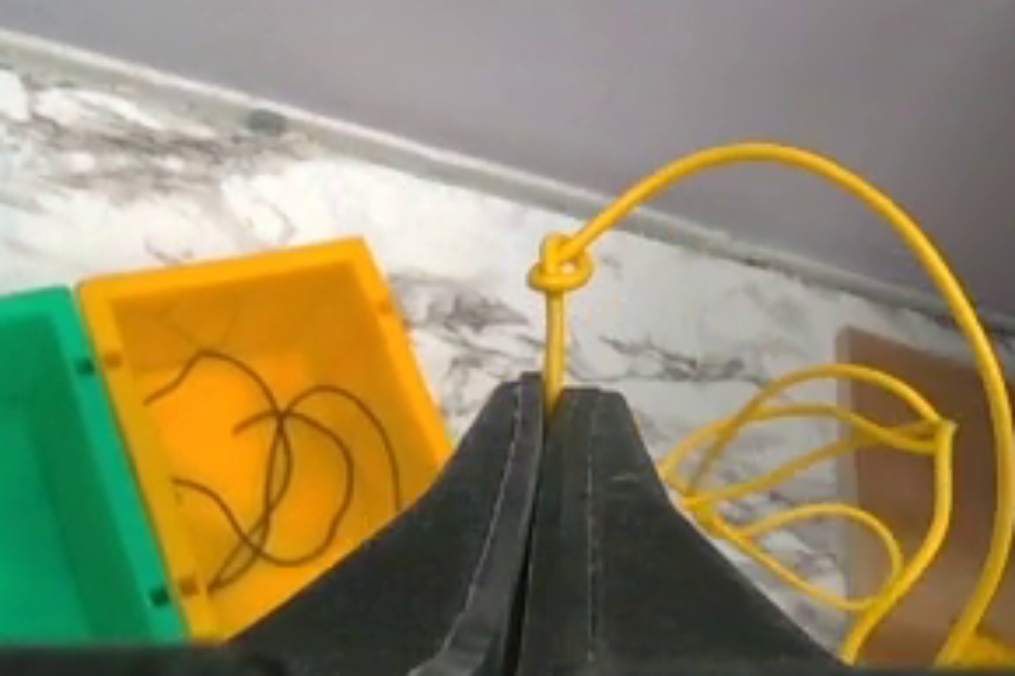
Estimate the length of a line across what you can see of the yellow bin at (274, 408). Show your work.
True size ≈ 11.5 cm
Opposite edges: (135, 465), (417, 371)
Size in the image = √((417 - 135)² + (465 - 371)²) = 297 px
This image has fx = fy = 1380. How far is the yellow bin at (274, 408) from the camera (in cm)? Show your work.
Distance from the camera = focal length · true size / size in the image = 1380 · 11.5 / 297 = 53.4 cm
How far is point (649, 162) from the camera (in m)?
0.740
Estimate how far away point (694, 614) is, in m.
0.085
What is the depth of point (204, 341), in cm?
57.0
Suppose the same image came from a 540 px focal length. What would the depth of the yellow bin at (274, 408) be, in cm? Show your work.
Distance from the camera = focal length · true size / size in the image = 540 · 11.5 / 297 = 20.9 cm
